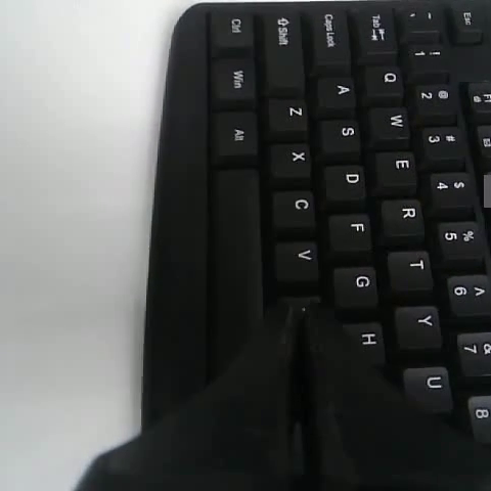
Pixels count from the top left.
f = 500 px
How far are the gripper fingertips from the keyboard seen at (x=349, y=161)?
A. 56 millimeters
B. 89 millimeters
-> B.
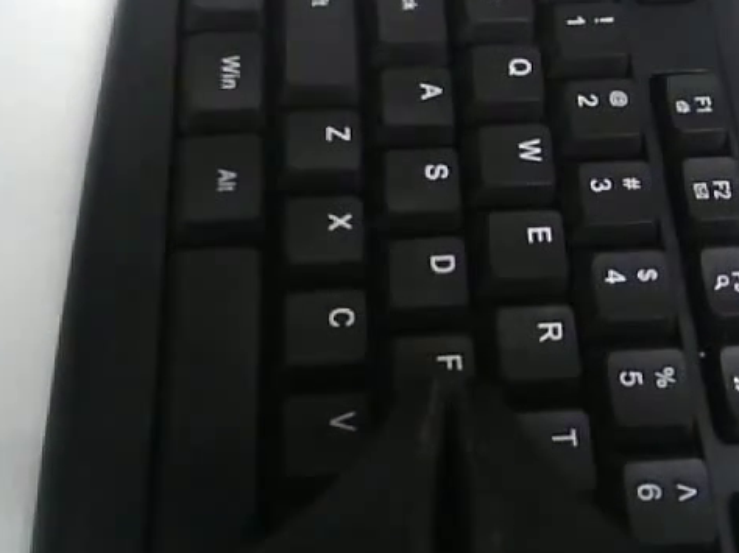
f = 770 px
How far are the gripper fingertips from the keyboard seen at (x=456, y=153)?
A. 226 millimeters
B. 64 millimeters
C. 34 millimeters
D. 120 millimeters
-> B.
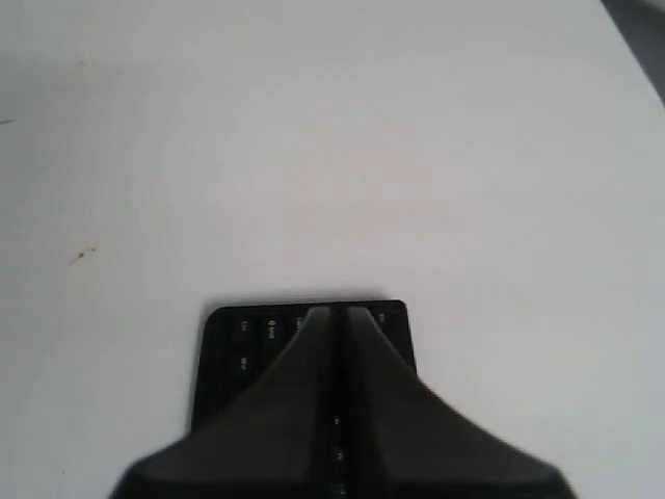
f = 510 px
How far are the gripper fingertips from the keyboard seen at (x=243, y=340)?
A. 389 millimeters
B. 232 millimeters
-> B.
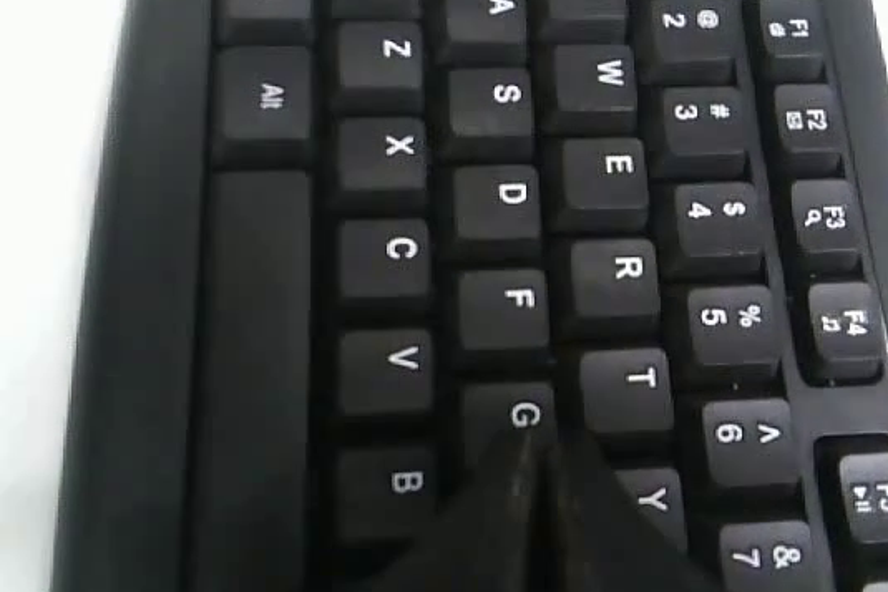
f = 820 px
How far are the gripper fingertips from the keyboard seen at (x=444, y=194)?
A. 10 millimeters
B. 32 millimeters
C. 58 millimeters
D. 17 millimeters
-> C.
